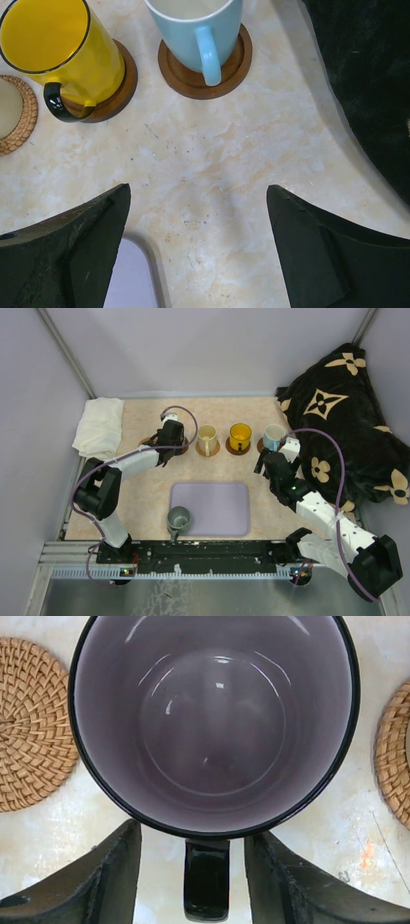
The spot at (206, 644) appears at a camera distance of 15cm.
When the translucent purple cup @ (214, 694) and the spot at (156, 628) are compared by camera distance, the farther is the translucent purple cup @ (214, 694).
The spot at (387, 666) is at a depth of 21cm.
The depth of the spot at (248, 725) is 17cm.
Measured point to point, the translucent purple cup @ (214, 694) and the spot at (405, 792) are 12cm apart.
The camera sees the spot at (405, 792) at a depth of 20cm.
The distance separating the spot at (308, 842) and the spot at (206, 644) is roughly 12cm.
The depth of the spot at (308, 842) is 21cm.
